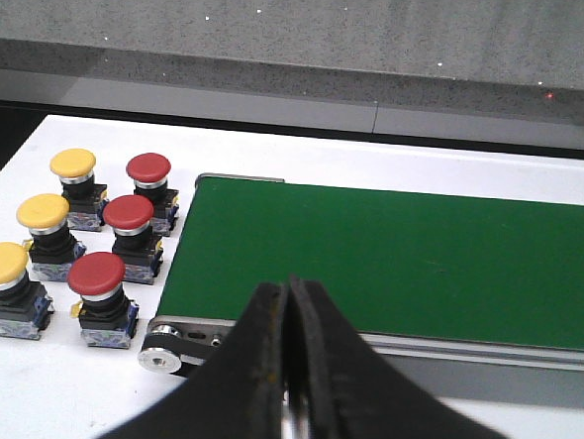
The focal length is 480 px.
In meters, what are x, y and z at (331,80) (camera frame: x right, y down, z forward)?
(0.045, -0.158, 0.551)

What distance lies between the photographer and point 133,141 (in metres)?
0.579

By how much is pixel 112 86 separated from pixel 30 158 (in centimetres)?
12.6

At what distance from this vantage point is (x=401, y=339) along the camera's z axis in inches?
12.78

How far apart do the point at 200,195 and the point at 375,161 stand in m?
0.248

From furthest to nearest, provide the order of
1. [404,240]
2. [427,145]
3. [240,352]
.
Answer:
[427,145] → [404,240] → [240,352]

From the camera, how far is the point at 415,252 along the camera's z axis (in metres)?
0.379

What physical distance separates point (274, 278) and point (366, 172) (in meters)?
0.249

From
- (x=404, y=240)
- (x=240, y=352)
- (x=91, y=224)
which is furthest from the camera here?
(x=91, y=224)

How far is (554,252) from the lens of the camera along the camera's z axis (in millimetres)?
387

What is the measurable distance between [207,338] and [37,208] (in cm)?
17.8

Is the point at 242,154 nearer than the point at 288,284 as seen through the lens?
No

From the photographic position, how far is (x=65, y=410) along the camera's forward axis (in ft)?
1.126

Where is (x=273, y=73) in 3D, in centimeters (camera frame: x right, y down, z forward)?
(-2.1, -16.7, 55.1)

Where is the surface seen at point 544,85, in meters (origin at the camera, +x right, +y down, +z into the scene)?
(0.277, -0.147, 0.535)

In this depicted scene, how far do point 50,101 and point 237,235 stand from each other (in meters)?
0.383

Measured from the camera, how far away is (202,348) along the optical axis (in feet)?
1.028

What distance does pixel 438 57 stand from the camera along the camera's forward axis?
572mm

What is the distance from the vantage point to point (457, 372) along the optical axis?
345 millimetres

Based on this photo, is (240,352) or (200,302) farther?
(200,302)

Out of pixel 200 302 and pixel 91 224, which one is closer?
pixel 200 302

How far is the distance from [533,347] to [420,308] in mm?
74

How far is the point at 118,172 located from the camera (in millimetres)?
534
